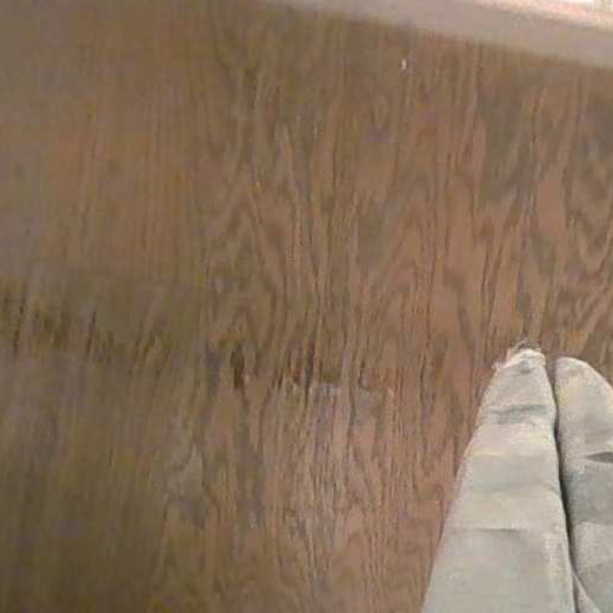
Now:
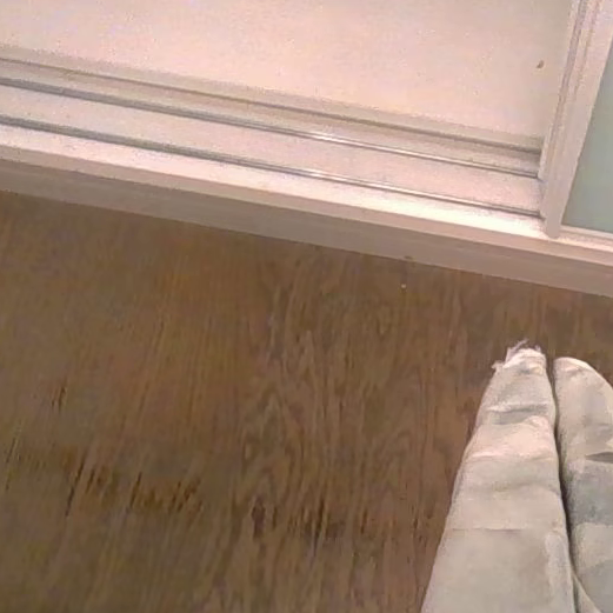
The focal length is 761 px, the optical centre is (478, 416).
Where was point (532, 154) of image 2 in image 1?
out of view
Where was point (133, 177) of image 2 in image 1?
out of view
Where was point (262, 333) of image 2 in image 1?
[226, 130]
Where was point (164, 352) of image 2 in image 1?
[104, 155]
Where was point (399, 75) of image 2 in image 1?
out of view
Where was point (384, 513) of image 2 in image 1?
[385, 361]
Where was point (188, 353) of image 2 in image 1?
[135, 157]
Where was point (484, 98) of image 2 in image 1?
out of view
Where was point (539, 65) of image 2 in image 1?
out of view
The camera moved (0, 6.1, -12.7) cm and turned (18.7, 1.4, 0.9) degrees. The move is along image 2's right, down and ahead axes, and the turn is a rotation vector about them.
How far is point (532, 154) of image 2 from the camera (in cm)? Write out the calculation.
Match in image 1: out of view, so can't triangulate
Depth ≈ 73.8 cm
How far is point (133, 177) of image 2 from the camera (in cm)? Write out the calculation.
Match in image 1: out of view, so can't triangulate
Depth ≈ 72.2 cm
